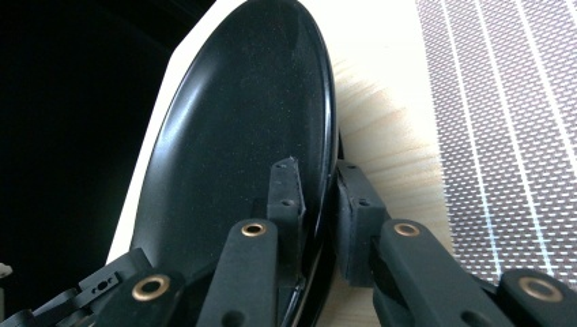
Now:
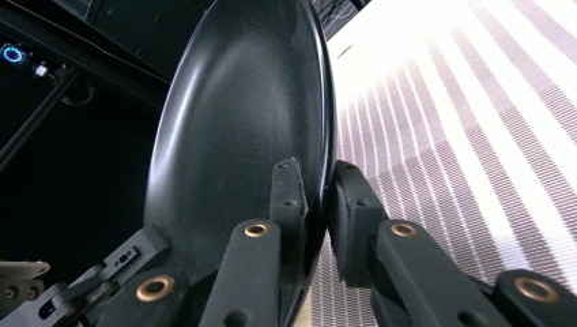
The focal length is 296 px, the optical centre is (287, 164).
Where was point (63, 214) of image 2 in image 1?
[40, 104]
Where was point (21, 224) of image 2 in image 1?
out of view
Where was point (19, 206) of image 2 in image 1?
out of view
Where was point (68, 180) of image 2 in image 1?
[41, 65]
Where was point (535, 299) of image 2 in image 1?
on the gripper
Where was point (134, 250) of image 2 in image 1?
moved
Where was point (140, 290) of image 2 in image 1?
on the gripper
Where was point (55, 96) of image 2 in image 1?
out of view
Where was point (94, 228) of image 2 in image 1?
[79, 123]
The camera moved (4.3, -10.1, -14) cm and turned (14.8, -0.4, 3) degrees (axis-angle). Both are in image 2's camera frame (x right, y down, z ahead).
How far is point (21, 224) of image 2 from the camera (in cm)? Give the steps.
Same point in image 1: out of view, so can't triangulate
Estimated depth ≈ 113.6 cm
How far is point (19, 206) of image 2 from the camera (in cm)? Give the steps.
Same point in image 1: out of view, so can't triangulate
Estimated depth ≈ 115.2 cm
